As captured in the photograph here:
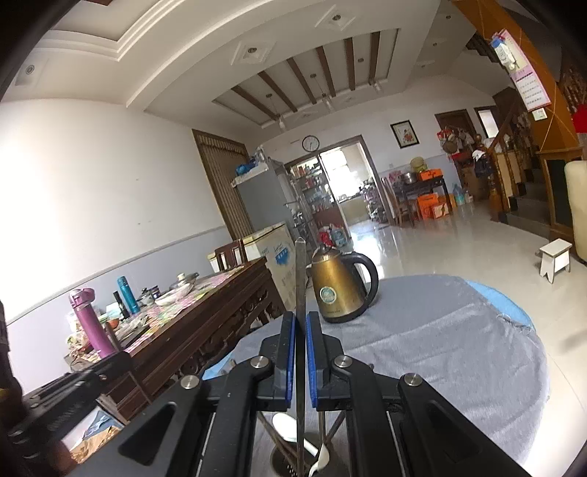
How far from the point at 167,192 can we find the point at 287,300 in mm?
1644

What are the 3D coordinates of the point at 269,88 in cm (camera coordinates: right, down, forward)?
(-40.7, -246.2, 257.2)

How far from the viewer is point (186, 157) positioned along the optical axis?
2295mm

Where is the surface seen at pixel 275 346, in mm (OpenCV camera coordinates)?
(-10, 39, 94)

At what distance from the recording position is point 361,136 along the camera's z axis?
4.13 m

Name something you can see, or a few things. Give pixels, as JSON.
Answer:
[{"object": "metal utensil holder", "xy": [282, 460]}]

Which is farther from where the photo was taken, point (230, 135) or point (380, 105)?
point (380, 105)

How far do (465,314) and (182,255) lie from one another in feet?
6.93

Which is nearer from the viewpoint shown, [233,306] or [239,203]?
[233,306]

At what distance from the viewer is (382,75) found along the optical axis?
2.83 meters

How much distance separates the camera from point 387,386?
6.7 centimetres

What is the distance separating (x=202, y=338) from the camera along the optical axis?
65.5cm

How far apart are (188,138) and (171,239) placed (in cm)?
152.6

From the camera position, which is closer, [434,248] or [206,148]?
[434,248]

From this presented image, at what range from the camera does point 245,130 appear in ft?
11.82

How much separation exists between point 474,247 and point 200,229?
9.969 feet

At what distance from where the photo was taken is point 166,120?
2019 millimetres

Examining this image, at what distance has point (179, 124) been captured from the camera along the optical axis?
2.26 meters
